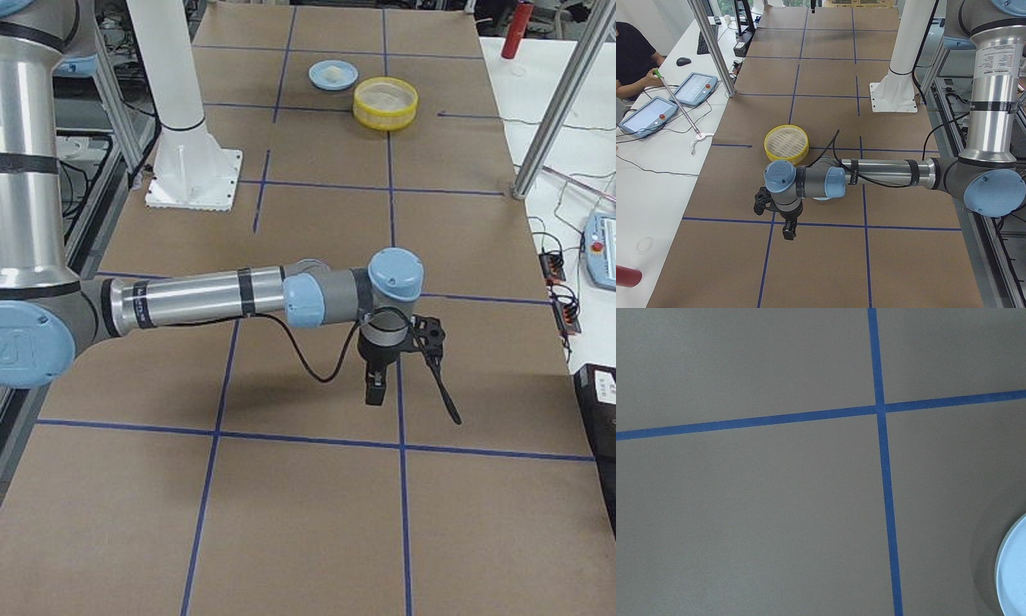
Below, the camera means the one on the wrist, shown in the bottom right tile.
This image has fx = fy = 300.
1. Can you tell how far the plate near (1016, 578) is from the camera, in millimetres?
333 mm
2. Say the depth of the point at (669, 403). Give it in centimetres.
34 cm
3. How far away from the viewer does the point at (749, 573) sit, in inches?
14 in
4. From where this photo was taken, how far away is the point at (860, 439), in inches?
13 in
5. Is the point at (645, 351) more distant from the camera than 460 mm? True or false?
false
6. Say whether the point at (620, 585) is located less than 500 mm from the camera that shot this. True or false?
true
